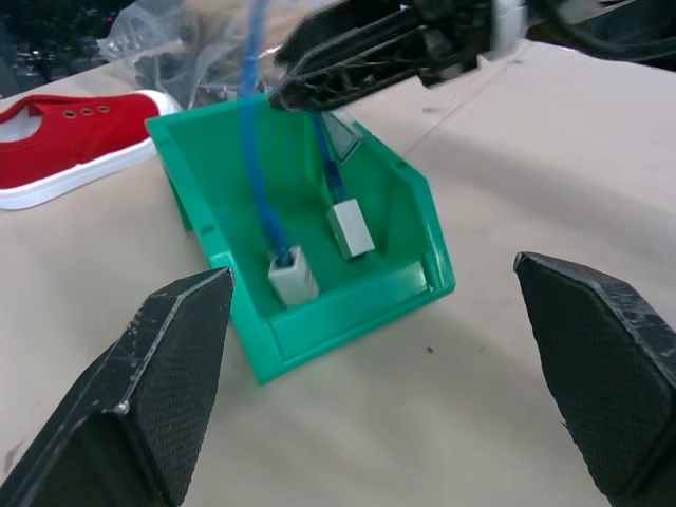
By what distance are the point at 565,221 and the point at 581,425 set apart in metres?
0.269

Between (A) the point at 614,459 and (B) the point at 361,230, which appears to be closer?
(A) the point at 614,459

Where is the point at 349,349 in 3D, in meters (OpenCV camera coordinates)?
(0.006, 0.052, 0.230)

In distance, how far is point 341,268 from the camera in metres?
0.270

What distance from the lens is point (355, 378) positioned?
217mm

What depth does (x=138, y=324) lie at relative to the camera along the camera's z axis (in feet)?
0.224

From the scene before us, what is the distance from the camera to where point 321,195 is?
12.12 inches

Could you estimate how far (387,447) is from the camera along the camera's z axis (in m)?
0.192

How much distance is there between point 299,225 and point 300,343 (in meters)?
0.116

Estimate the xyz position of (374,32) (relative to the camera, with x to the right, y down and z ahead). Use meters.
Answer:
(0.014, -0.088, 0.162)

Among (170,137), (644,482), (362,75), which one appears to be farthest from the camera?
(170,137)

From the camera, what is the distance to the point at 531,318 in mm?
93

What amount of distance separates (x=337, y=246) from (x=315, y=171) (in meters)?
0.063

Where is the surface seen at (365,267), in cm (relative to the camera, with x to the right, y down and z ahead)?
(1.8, 0.8, 26.9)

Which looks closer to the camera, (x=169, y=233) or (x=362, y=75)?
(x=362, y=75)

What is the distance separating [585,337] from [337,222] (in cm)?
21.0

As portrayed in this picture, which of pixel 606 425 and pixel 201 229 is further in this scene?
pixel 201 229

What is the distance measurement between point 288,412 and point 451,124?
329 millimetres

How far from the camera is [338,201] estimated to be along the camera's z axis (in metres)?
0.282

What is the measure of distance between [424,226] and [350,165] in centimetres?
7.5

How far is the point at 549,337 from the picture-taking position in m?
0.085

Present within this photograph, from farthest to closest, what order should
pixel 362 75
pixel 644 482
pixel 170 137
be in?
pixel 170 137, pixel 362 75, pixel 644 482

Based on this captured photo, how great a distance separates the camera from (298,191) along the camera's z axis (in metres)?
0.315
